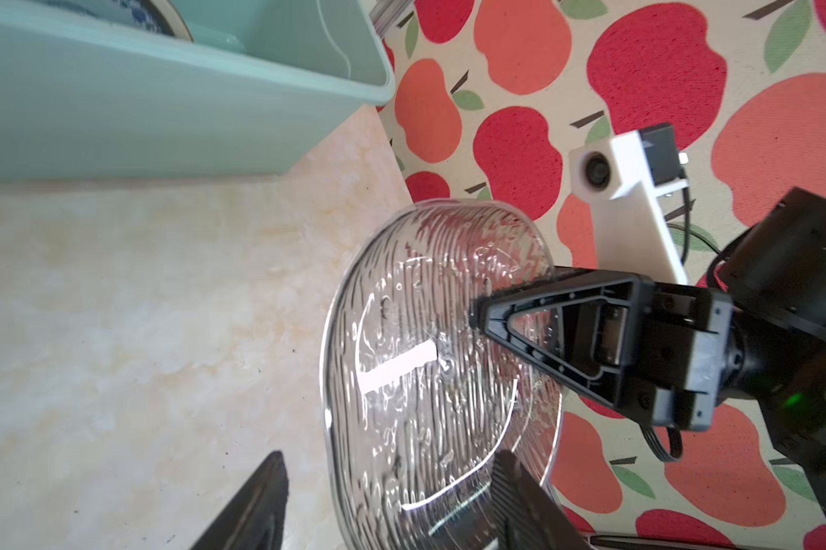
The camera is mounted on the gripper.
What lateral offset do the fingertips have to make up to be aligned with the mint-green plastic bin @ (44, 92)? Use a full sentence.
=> I need to move sideways to line up with the mint-green plastic bin @ (44, 92), and the move is 8.2 in left.
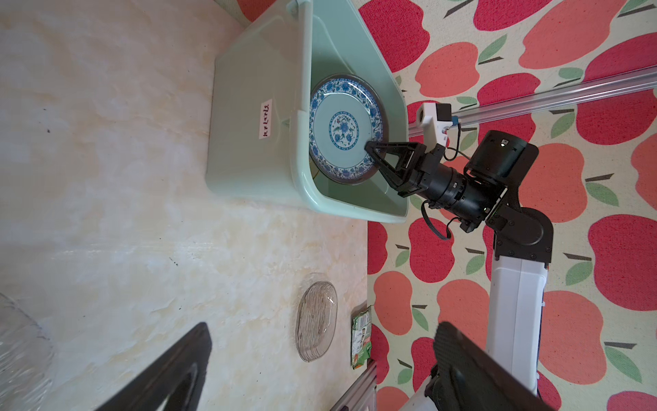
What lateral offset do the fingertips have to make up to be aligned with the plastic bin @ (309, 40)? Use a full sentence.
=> I need to move sideways to line up with the plastic bin @ (309, 40), and the move is 0.4 in left.
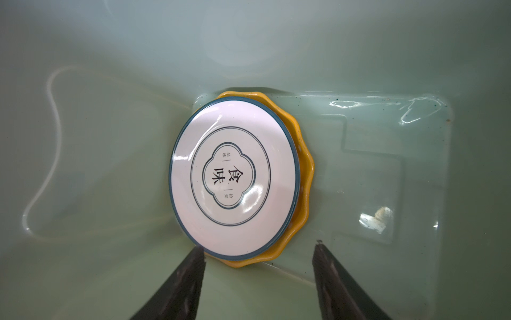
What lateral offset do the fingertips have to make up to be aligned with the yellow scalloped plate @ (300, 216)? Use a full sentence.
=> I need to move sideways to line up with the yellow scalloped plate @ (300, 216), and the move is 1.8 in right.
